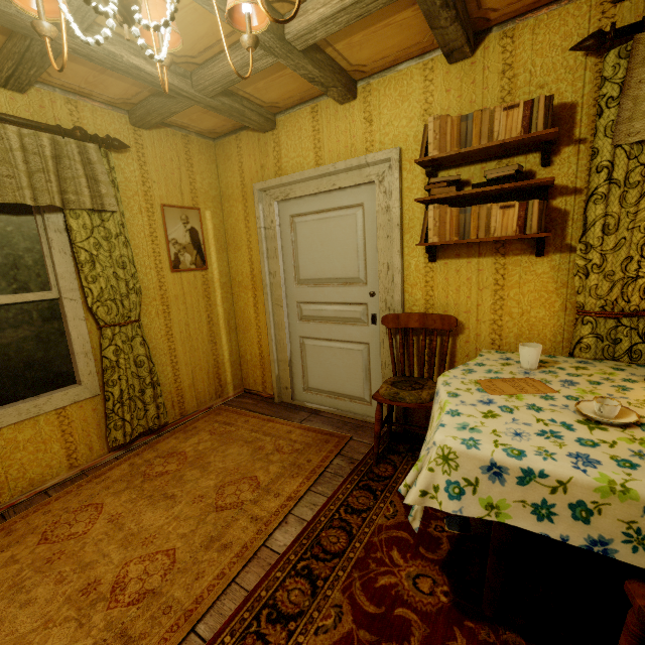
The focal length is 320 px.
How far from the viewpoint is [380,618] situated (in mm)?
1416

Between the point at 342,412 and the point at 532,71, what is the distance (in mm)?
2979

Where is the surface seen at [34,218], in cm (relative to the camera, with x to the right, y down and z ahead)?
(-210, -76, 236)

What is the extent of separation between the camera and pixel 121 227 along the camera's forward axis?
265cm

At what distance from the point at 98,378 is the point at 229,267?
67.9 inches

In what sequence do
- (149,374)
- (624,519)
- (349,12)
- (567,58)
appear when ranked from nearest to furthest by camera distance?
(624,519), (349,12), (567,58), (149,374)

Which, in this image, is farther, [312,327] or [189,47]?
[312,327]

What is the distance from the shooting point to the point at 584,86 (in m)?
1.84

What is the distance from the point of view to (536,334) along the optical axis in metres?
2.21

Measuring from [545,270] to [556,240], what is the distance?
19 centimetres

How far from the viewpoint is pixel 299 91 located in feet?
8.64

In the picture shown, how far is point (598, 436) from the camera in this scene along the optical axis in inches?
46.0

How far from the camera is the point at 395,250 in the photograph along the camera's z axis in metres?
2.58

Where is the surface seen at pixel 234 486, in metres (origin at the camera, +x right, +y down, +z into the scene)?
(-0.63, 1.18, 2.32)

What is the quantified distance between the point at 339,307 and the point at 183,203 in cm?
188

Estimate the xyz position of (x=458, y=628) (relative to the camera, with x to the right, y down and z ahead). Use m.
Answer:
(0.57, 1.29, 1.36)

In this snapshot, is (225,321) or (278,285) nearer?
(278,285)

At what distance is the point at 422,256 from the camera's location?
252 centimetres

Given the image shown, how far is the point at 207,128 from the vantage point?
3.22 m

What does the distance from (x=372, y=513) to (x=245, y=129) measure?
3.52 m

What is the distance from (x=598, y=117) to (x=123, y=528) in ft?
11.9

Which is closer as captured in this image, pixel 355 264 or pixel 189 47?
pixel 189 47

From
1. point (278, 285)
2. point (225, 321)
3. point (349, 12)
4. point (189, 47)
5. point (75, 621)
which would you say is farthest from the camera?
point (225, 321)
